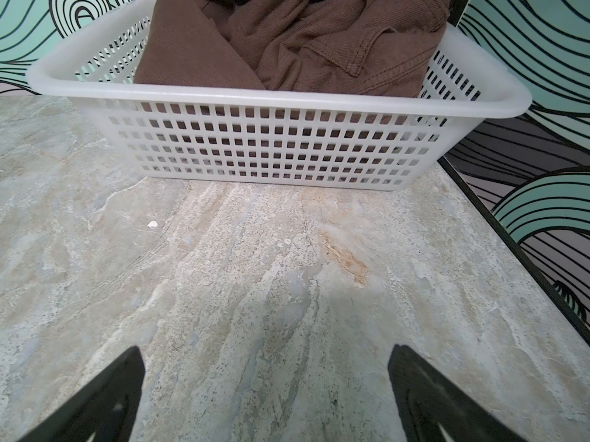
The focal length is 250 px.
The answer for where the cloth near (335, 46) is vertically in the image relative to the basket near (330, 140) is up.
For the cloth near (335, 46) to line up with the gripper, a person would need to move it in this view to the left.
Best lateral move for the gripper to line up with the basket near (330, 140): right.
